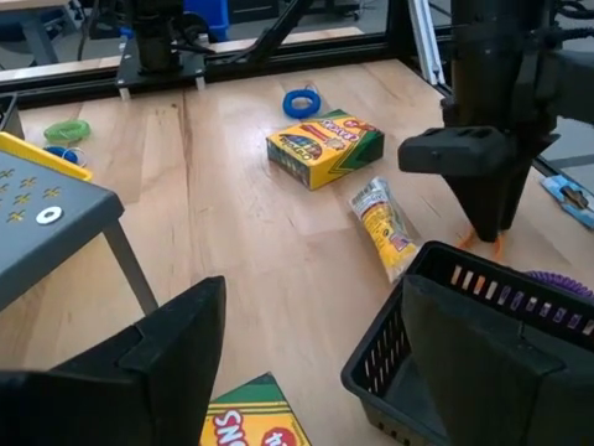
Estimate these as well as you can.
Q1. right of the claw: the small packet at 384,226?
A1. yes

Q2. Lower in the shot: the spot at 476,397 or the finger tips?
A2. the spot at 476,397

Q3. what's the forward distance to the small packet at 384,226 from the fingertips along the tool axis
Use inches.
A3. about 7.2 inches

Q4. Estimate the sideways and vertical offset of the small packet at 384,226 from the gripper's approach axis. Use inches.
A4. right by 2.6 inches, then down by 1.8 inches

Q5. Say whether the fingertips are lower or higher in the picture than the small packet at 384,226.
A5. lower

